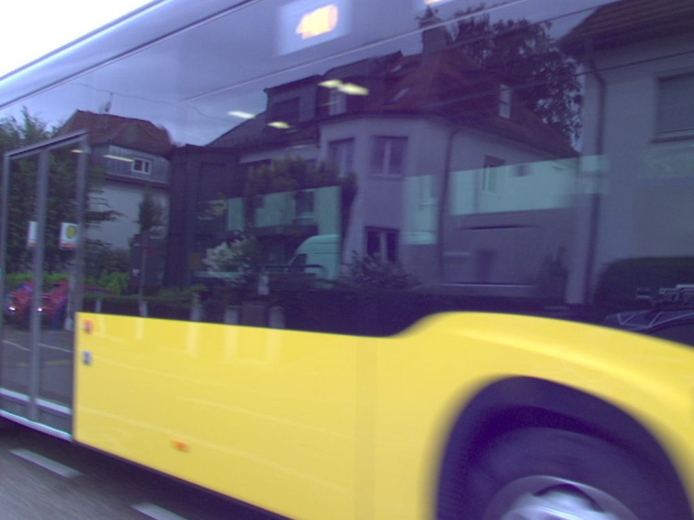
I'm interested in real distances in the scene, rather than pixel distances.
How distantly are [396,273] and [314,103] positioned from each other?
6.94 ft

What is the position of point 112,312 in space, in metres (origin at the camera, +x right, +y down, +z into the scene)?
(-1.41, 0.31, 4.24)

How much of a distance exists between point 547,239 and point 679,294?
1.64 ft

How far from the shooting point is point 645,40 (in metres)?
1.95

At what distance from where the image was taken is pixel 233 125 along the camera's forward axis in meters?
4.94

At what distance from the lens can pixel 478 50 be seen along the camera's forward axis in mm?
2378

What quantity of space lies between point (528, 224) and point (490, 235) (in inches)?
5.5

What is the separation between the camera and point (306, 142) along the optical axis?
549 centimetres

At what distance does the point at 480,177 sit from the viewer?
2.29 meters

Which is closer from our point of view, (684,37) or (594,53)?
(684,37)

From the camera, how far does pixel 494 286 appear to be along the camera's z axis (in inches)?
93.7

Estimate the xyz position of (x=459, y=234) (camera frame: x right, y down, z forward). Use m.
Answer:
(0.42, -0.09, 2.51)

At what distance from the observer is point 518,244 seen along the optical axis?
2.16m

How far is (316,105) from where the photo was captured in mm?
4458

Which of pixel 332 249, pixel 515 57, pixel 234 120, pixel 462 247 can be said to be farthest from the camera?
pixel 234 120

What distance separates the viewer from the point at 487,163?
2509mm

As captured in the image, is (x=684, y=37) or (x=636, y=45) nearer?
(x=684, y=37)

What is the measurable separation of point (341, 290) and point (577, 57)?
1330 millimetres

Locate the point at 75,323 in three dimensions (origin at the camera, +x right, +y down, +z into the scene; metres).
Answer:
(-1.77, 0.40, 4.60)

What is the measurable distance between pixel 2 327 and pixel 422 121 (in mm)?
3909

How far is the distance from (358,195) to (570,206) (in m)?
4.35

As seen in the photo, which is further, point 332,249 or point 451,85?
point 332,249

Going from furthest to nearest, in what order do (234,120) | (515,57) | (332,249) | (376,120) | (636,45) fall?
1. (376,120)
2. (234,120)
3. (332,249)
4. (515,57)
5. (636,45)
